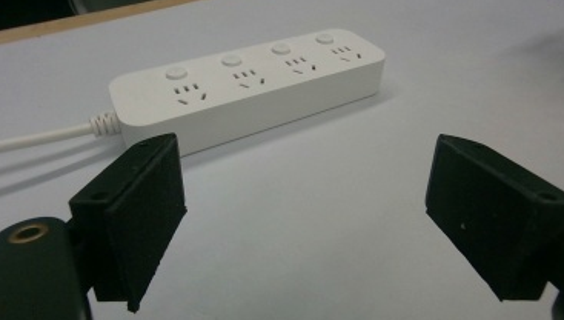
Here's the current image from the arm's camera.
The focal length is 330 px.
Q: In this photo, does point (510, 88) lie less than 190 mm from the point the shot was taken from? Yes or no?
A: no
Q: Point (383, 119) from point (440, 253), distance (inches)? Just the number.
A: 4.6
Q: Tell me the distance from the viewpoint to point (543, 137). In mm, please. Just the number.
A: 239
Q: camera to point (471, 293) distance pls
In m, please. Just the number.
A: 0.151
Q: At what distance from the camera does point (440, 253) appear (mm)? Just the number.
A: 167
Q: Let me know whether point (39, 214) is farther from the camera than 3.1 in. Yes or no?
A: yes
